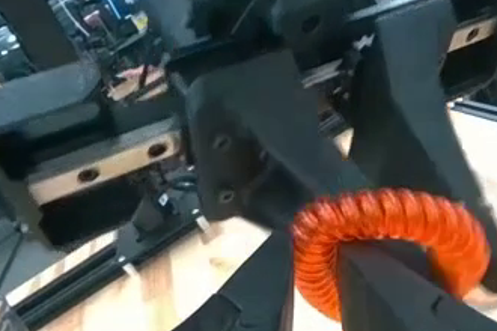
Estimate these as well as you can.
Check whether the red coil @ (401,214) lies right of the TCP. True or false?

true

Need depth of the red coil @ (401,214) from the camera. [centimetres] No need to be exact. Tell me briefly.

About 10 cm.

